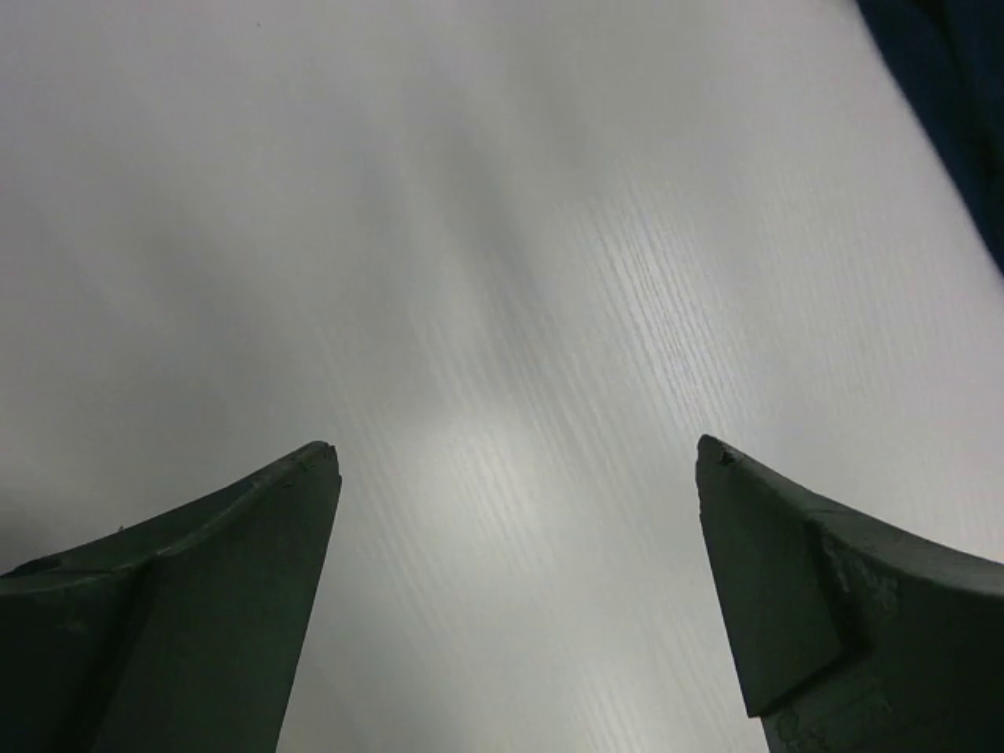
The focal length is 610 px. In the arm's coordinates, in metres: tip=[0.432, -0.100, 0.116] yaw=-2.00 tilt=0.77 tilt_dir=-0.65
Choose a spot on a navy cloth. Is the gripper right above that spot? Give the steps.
Navy cloth: at (943, 46)
Going straight down, the gripper lands at: (467, 397)
Offset right in the image ≈ 0.201 m
Offset up in the image ≈ 0.143 m
Image right, in the arm's axes = (cos(yaw), sin(yaw)) = (cos(-2.00), sin(-2.00)) = (-0.416, -0.909)
Image up, in the arm's axes = (-sin(yaw), cos(yaw)) = (0.909, -0.416)
Move = offset right × image right + offset up × image up = 0.201 × (-0.416, -0.909) + 0.143 × (0.909, -0.416) = (0.046, -0.242) m
Goal = tip + move = (0.432, -0.100) + (0.046, -0.242) = (0.478, -0.342) m
Length of the move = √(0.046² + (-0.242)²) = 0.246 m
Lined up (within 0.02 m)? 0.246 ≥ 0.02, so no
